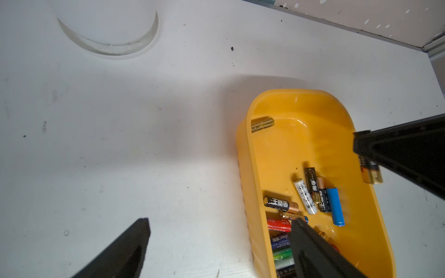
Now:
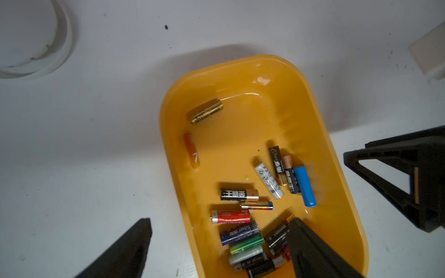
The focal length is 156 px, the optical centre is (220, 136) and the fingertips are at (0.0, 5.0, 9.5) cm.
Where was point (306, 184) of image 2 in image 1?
[336, 205]
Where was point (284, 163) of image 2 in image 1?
[318, 183]
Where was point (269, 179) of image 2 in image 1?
[307, 195]
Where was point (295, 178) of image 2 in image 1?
[326, 198]
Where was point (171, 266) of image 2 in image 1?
[212, 266]
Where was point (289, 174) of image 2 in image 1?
[321, 193]
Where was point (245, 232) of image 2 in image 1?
[285, 240]
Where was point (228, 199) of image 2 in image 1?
[273, 207]
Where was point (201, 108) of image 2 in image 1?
[257, 121]
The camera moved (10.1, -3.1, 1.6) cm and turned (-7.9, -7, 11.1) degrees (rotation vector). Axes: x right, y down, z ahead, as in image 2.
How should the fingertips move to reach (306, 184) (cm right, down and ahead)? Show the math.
Match in image 1: (336, 205)
Lens distortion: small
With the camera's turn undone = (336, 205) rotated by (7.9, 7, -11.1) degrees = (373, 160)
Disparity in x = 373 - 306 = 67 px
Pixels from centre = 373 - 220 = 153 px
Depth = (focal length * move right - pixels from centre * move ahead) / disparity = (156 * 10.1 - 153 * 1.6) / 67 = (1575.6 - 244.8) / 67 = 1330.8 / 67 = 19.9 cm
Right of the camera ≈ 10.9 cm
Down from the camera ≈ 5.8 cm
From the fingertips = (right, down, depth) - fingertips = (10.9, 5.8, 19.9) - (0.0, 5.0, 9.5) = (10.9, 0.8, 10.4) cm
Would closing now pinch that exact spot? no
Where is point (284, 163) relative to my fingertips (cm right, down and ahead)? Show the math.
Match in image 1: (318, 183)
Lens distortion: small
With the camera's turn undone = (318, 183) rotated by (7.9, 7, -11.1) degrees = (350, 141)
Disparity in x = 350 - 284 = 66 px
Pixels from centre = 350 - 220 = 130 px
Depth = (focal length * move right - pixels from centre * move ahead) / disparity = (156 * 10.1 - 130 * 1.6) / 66 = (1575.6 - 208) / 66 = 1367.6 / 66 = 20.7 cm
Right of the camera ≈ 8.5 cm
Down from the camera ≈ 3.4 cm
From the fingertips = (right, down, depth) - fingertips = (8.5, 3.4, 20.7) - (0.0, 5.0, 9.5) = (8.5, -1.6, 11.2) cm
Would closing now pinch that exact spot? no
